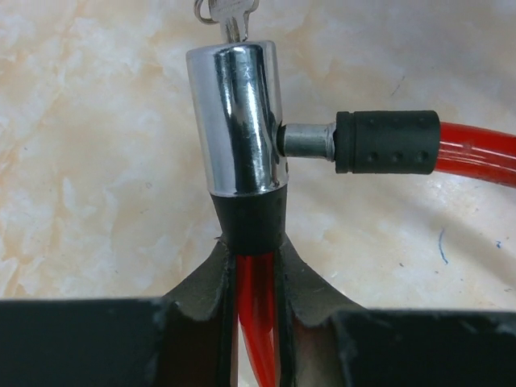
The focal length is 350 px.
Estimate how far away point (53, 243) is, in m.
0.200
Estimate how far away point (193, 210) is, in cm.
19.2
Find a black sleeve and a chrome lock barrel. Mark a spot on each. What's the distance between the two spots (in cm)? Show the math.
Black sleeve: at (386, 142), depth: about 9.0 cm
Chrome lock barrel: at (237, 117), depth: about 9.1 cm
Offset across the image: about 3.9 cm
Depth offset = 9.1 - 9.0 = 0.1 cm
Distance = sqrt(offset across the image^2 + depth offset^2) = sqrt(3.9^2 + 0.1^2) = 3.9 cm
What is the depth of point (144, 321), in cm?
3.3
